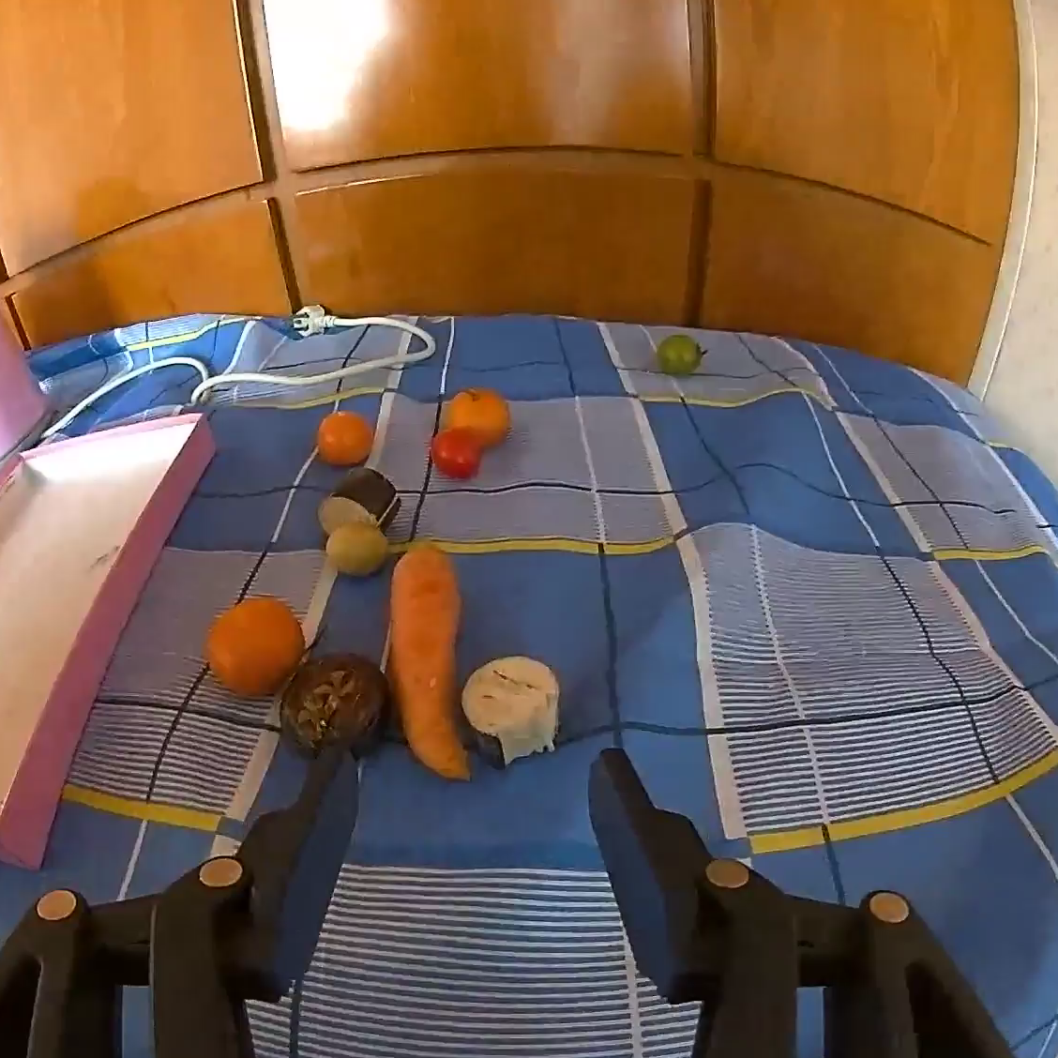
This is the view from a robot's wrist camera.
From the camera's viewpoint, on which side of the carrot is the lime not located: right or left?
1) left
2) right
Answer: 1) left
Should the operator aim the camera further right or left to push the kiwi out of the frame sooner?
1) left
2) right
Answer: 2) right
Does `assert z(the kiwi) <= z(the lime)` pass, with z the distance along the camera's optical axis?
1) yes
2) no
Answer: 1) yes
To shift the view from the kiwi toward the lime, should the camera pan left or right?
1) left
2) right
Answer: 2) right
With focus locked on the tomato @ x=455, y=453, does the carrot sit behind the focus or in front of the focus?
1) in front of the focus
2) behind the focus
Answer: 1) in front of the focus
